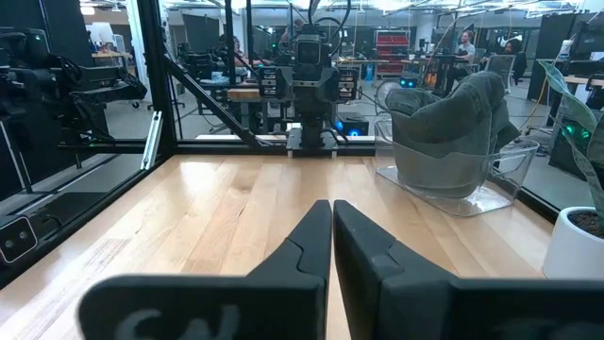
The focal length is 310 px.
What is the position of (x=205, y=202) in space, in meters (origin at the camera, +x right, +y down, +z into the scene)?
(-0.177, 0.057, 0.554)

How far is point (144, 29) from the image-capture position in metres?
0.689

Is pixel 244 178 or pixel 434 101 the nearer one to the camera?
pixel 434 101

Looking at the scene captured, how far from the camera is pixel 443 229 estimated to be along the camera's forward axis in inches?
18.55

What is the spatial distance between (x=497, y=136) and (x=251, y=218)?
431mm

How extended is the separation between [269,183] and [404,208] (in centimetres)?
26.6

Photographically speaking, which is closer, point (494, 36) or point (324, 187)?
point (324, 187)

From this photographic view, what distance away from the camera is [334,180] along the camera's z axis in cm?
64.9

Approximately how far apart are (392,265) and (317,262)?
0.051ft

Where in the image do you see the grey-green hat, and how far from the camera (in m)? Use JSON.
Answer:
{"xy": [452, 119], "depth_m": 0.497}

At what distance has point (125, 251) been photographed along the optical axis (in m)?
0.413

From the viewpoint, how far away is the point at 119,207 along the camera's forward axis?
0.535 m

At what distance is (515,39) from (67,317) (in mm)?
4779

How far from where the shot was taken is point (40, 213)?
0.418 metres

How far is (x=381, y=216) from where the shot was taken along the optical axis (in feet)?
1.664

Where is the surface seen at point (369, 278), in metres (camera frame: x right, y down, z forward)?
(0.014, 0.023, 0.067)

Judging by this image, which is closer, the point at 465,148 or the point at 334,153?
the point at 465,148

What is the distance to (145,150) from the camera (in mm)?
726
